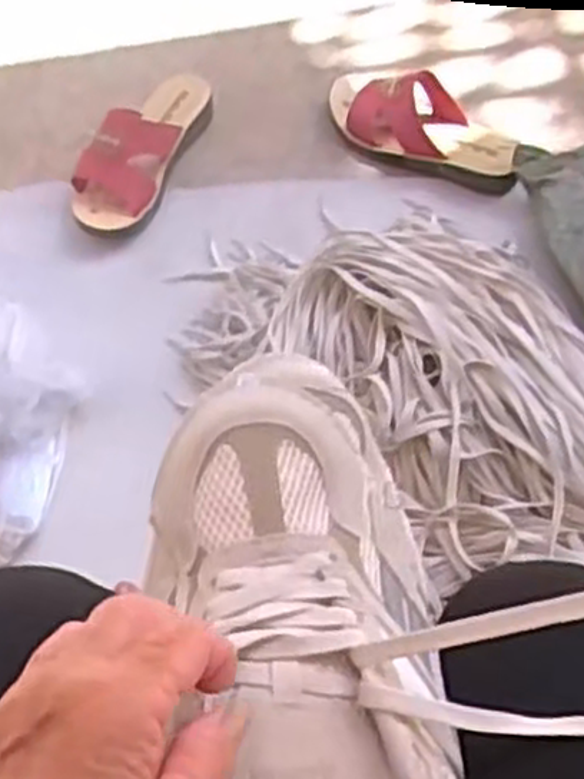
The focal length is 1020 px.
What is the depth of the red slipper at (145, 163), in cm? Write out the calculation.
Edges: (185, 74), (88, 230)
Real size across the line of sight ≈ 19.3 cm
Size in pixels = sqrt((185 - 88)^2 + (230 - 74)^2) = 184 px
Depth = focal length * real size / size in pixels = 1020 * 19.3 / 184 = 107.0 cm
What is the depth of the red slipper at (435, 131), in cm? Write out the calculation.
Edges: (329, 92), (516, 151)
Real size across the line of sight ≈ 20.8 cm
Size in pixels = sqrt((516 - 329)^2 + (151 - 92)^2) = 196 px
Depth = focal length * real size / size in pixels = 1020 * 20.8 / 196 = 108.2 cm
